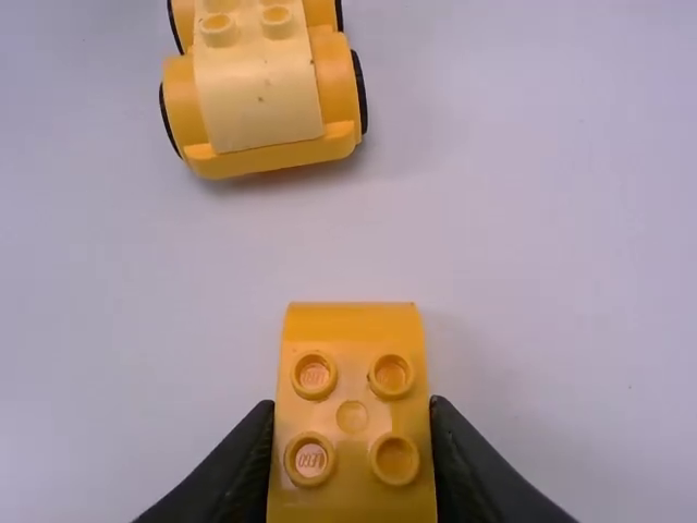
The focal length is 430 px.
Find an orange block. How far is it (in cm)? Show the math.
Pixel: (351, 328)
Endpoints: (274, 412), (429, 412)
Size in pixels = 429 - 274 = 155 px
Physical size ~ 3.0 cm
Depth = focal length * physical size / size in pixels = 430 * 3.0 / 155 = 8.3 cm
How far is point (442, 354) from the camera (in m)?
0.112
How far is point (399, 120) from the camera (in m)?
0.152
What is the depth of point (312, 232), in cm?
13.1
